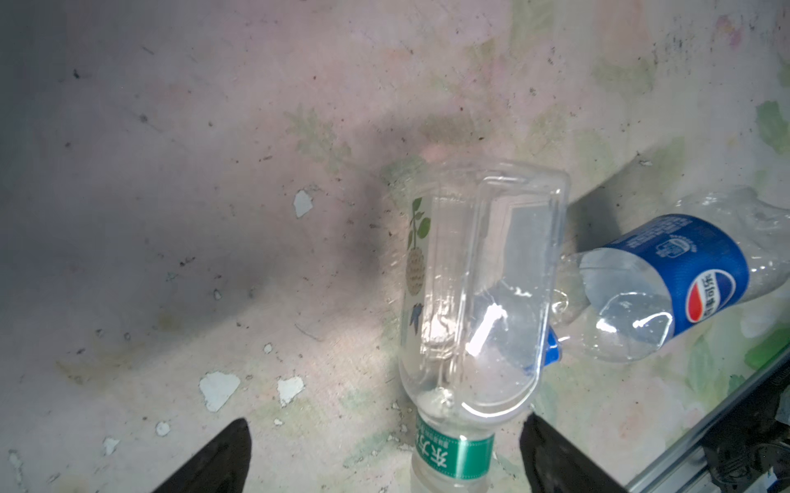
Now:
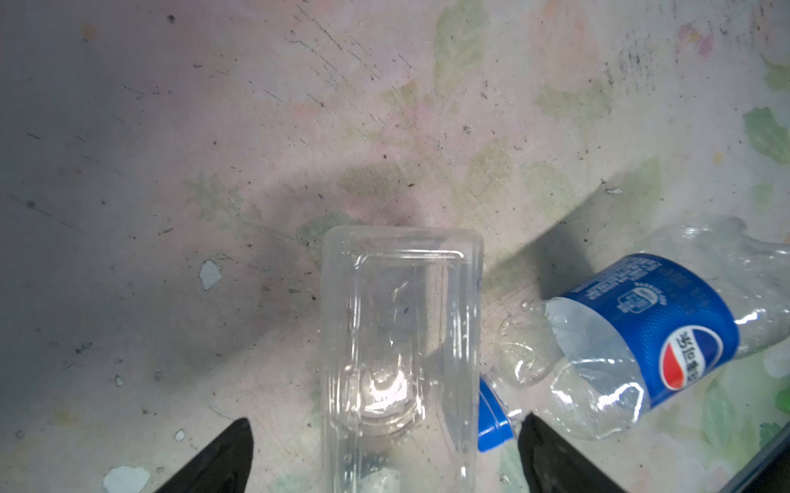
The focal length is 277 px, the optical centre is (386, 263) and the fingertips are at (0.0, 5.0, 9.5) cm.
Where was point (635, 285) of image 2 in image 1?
[670, 237]
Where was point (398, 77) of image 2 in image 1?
[480, 34]
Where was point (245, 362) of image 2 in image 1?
[328, 287]
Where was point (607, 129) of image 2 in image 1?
[647, 105]
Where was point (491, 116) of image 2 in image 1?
[554, 82]
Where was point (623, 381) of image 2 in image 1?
[657, 310]
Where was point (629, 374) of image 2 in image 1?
[662, 305]
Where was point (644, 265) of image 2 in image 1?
[677, 222]
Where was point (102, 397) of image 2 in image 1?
[201, 308]
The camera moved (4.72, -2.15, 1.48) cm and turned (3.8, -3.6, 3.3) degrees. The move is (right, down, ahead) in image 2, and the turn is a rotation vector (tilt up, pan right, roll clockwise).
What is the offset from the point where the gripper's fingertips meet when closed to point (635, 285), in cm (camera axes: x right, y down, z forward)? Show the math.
In image 1: (670, 237)
Lens distortion: small
Corrected for the turn = (670, 237) rotated by (-3.8, 3.6, -3.3) degrees = (705, 236)
Parallax in x = 705 - 635 = 70 px
Pixels from centre = 705 - 386 = 319 px
Depth = (focal length * move right - pixels from centre * move ahead) / parallax = (277 * 4.72 - 319 * 1.48) / 70 = (1307.44 - 472.12) / 70 = 835.32 / 70 = 11.9 cm
Right of the camera = (x - centre x) * depth / focal length = (635 - 386) * 11.9 / 277 = 10.7 cm
Down from the camera = (y - centre y) * depth / focal length = (285 - 263) * 11.9 / 277 = 0.9 cm
From the fingertips = (right, down, depth) - fingertips = (10.7, 0.9, 11.9) - (0.0, 5.0, 9.5) = (10.7, -4.1, 2.4) cm
Between the fingers? no
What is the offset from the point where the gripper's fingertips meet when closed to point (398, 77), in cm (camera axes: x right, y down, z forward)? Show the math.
In image 1: (480, 34)
Lens distortion: small
Corrected for the turn = (480, 34) rotated by (-3.8, 3.6, -3.3) degrees = (482, 54)
Parallax in x = 482 - 398 = 84 px
Pixels from centre = 482 - 386 = 96 px
Depth = (focal length * move right - pixels from centre * move ahead) / parallax = (277 * 4.72 - 96 * 1.48) / 84 = (1307.44 - 142.08) / 84 = 1165.36 / 84 = 13.9 cm
Right of the camera: about 0.6 cm
Down from the camera: about -8.8 cm
From the fingertips = (right, down, depth) - fingertips = (0.6, -8.8, 13.9) - (0.0, 5.0, 9.5) = (0.6, -13.8, 4.4) cm
Between the fingers? no
